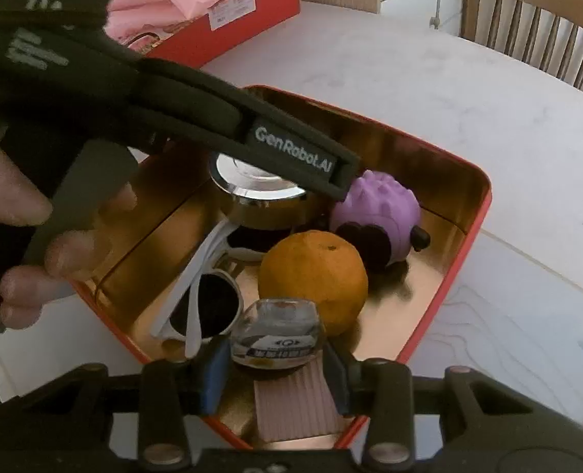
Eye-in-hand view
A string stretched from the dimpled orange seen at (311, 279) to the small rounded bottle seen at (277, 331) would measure 4 cm.
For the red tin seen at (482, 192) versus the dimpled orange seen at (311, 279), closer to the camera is the dimpled orange.
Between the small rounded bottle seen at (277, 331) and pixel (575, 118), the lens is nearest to the small rounded bottle seen at (277, 331).
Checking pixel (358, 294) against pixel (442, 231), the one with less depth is pixel (358, 294).
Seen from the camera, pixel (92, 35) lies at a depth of 8 cm.
